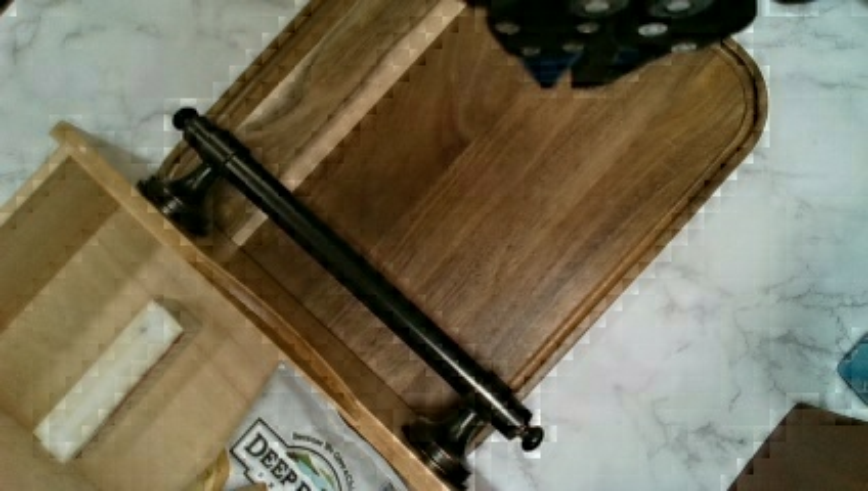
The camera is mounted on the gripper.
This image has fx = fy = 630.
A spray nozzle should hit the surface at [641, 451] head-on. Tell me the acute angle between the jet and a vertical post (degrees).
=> 0°
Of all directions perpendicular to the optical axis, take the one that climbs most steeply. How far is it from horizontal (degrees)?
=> 7°
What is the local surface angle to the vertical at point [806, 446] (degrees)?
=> 8°
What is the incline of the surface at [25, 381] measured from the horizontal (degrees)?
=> 3°
